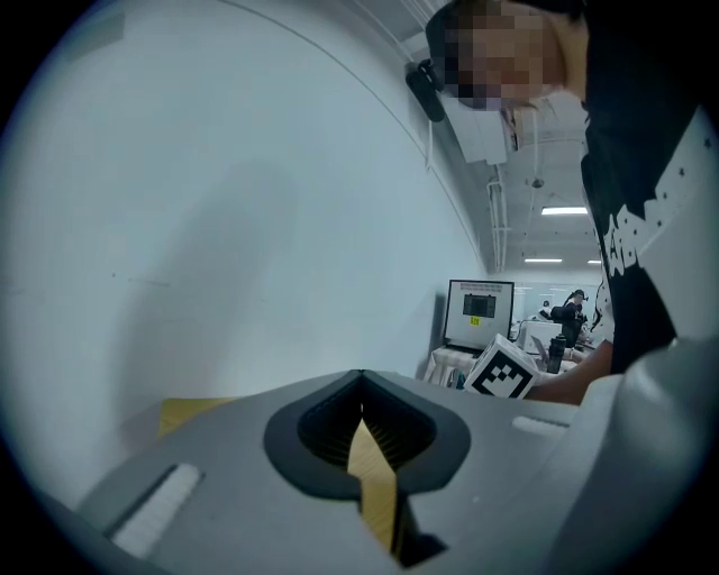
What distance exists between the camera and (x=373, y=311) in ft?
2.21

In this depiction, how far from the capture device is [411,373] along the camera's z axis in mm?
961

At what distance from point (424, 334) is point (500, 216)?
284.5cm

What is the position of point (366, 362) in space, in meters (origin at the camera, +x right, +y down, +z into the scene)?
(0.033, 0.306, 0.649)

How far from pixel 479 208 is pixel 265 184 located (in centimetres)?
412.2

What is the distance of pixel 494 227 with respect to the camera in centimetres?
265.6

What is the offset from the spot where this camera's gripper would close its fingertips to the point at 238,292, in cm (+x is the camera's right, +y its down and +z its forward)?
(-28.2, -4.0, 23.1)

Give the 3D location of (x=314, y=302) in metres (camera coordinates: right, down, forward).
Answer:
(-0.130, 0.047, 0.484)

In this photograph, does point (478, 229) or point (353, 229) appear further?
point (478, 229)

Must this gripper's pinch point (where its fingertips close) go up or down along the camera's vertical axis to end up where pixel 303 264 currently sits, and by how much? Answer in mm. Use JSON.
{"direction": "up", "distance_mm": 115}

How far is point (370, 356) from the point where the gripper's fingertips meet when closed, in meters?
0.60

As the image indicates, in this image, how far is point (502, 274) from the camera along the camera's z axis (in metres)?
4.72

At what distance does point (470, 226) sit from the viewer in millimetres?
2284

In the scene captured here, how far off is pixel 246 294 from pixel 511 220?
5.56m

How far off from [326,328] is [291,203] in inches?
14.98

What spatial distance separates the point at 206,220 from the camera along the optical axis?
0.28 metres

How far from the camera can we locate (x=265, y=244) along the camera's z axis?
1.247ft

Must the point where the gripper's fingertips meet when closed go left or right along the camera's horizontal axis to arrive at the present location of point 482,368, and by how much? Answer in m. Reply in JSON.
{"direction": "right", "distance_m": 0.129}

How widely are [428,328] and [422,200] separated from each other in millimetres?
862

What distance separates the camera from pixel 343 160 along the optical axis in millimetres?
532

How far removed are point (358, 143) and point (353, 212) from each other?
1.085 ft

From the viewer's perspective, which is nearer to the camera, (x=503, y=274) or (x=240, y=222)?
(x=240, y=222)

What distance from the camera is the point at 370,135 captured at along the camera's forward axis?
0.62 metres

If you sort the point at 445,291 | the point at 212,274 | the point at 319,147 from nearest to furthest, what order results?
the point at 212,274 → the point at 319,147 → the point at 445,291

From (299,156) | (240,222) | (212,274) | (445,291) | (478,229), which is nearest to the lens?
(212,274)

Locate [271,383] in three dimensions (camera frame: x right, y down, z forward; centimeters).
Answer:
(-23.3, 25.9, 38.7)

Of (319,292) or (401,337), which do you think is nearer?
(319,292)
